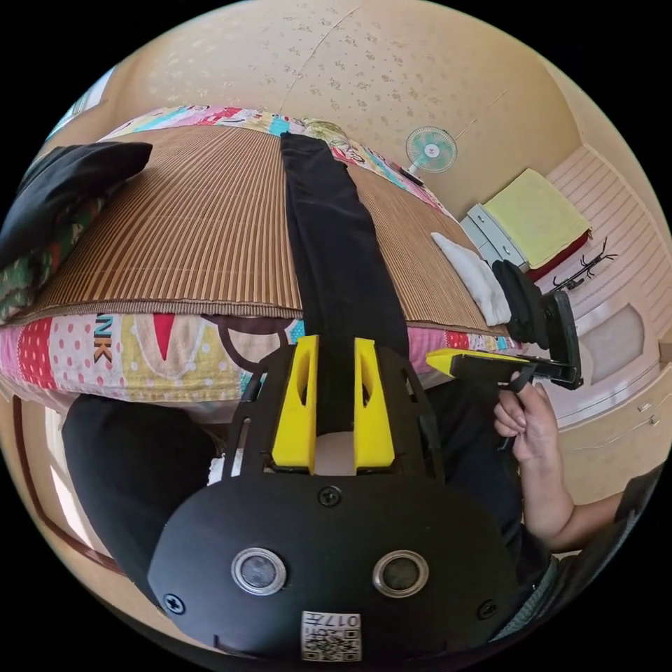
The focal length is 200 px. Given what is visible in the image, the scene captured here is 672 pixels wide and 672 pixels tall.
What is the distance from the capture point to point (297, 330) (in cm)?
20.6

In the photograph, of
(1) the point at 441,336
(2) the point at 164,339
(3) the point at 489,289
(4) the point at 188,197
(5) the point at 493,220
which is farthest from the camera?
(5) the point at 493,220

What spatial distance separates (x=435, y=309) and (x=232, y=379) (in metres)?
0.362

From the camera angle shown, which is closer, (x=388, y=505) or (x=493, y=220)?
(x=388, y=505)

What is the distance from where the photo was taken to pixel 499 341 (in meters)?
0.528

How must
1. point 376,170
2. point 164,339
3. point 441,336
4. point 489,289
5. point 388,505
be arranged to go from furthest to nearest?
point 376,170 → point 489,289 → point 441,336 → point 164,339 → point 388,505

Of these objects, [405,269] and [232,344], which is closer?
[232,344]

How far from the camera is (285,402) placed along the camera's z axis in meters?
0.080

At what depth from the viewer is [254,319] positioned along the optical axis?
18.6 centimetres

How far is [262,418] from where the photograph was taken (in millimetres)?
73

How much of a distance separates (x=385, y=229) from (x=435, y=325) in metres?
0.274

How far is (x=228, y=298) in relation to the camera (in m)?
0.177

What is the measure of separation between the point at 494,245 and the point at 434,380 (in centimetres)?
200.1

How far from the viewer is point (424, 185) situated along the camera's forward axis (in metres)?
1.219

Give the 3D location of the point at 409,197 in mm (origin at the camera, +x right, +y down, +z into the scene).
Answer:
(328, -686, 749)

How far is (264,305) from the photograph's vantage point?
0.192 metres

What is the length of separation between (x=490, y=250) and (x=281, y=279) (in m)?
2.189

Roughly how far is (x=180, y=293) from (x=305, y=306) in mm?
132

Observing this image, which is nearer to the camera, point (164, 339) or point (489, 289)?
point (164, 339)

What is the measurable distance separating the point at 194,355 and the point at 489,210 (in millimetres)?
2624

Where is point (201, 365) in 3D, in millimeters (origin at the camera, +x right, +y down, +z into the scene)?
(-129, 20, 157)

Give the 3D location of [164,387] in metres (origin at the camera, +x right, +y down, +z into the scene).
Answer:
(-0.169, 0.042, 0.142)

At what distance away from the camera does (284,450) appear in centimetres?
6.3
